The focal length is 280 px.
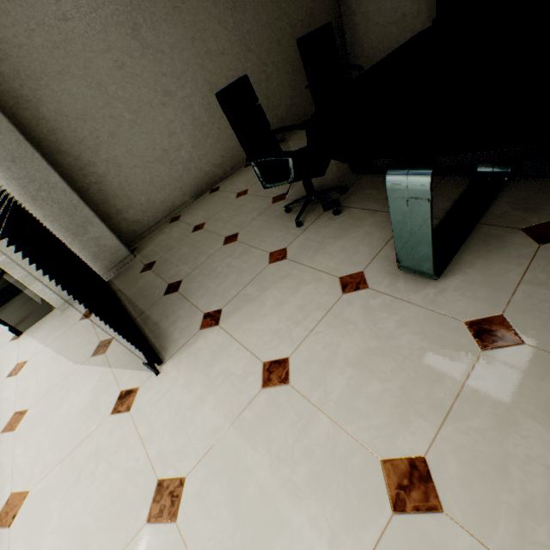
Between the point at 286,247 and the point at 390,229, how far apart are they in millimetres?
830

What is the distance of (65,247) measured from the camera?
2.71 meters

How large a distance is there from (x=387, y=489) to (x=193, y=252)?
256cm

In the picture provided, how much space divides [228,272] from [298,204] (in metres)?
1.04

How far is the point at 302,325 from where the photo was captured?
66.6 inches

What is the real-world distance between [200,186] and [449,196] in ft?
10.9

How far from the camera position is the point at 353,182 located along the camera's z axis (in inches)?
107

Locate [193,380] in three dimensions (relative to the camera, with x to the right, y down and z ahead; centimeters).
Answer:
(-50, 65, 171)

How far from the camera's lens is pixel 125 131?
11.1ft

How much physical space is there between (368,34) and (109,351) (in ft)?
20.7

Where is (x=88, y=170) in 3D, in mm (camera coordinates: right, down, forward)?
(-2205, -1238, 3260)

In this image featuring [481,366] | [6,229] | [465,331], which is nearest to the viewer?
[481,366]

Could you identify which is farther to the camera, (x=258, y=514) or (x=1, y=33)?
(x=1, y=33)

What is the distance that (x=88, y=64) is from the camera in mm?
3002

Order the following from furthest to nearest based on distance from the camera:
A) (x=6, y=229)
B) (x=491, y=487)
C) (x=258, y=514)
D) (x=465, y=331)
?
(x=6, y=229) → (x=465, y=331) → (x=258, y=514) → (x=491, y=487)

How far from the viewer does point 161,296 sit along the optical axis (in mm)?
2572

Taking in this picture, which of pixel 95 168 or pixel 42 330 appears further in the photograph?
pixel 95 168

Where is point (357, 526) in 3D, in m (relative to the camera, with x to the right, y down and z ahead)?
(0.29, 0.88, 0.97)

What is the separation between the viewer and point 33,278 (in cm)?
290

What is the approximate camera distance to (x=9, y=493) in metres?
1.63

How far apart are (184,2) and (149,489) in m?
4.89

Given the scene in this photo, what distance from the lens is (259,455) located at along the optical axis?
1.25 metres

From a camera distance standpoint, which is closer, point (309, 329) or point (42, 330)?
point (309, 329)
